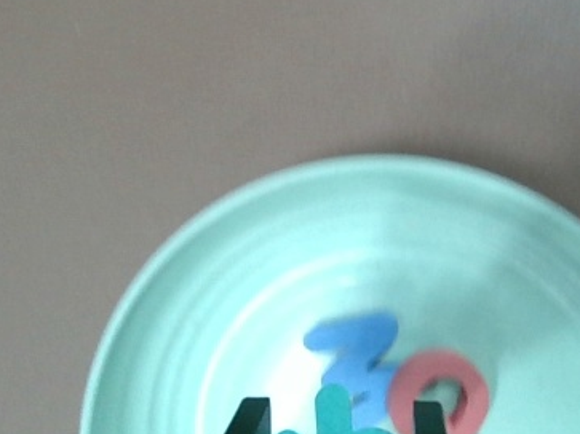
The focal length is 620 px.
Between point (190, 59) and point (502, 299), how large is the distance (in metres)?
0.14

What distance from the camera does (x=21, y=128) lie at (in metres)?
0.25

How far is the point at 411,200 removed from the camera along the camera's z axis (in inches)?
7.68

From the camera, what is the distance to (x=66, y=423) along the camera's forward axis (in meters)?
0.25

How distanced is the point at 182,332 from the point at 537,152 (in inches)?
5.39

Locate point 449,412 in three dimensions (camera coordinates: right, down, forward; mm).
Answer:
(53, 65, 199)

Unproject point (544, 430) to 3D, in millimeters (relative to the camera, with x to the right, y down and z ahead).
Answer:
(83, 70, 193)

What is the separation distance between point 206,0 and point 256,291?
4.18 inches

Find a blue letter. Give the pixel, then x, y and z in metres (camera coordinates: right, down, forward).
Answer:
(353, 350), at (0.022, 0.045, 0.206)

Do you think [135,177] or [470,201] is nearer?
[470,201]

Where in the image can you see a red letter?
(438, 394)

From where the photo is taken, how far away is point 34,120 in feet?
0.82

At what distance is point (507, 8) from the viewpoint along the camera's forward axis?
0.20 m

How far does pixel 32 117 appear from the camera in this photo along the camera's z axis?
249 millimetres

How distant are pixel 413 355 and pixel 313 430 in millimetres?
45

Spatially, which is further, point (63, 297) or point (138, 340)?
point (63, 297)

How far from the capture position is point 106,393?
21.6 cm

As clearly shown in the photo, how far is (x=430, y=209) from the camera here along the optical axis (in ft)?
0.64

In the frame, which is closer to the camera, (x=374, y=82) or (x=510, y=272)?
(x=510, y=272)
